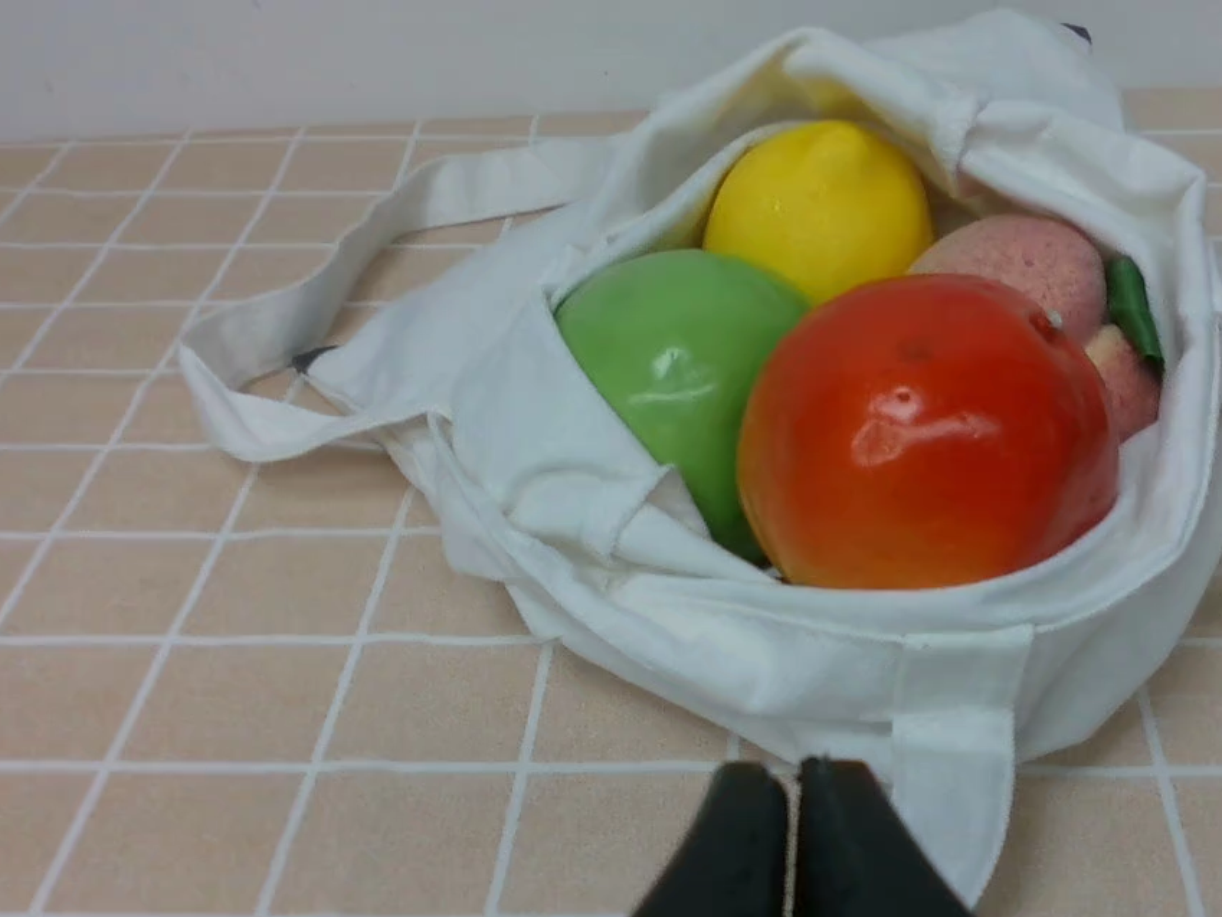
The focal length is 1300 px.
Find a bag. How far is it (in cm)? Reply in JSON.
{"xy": [934, 685], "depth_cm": 25.6}
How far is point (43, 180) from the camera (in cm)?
52.5
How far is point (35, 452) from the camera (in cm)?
39.1
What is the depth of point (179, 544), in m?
0.358
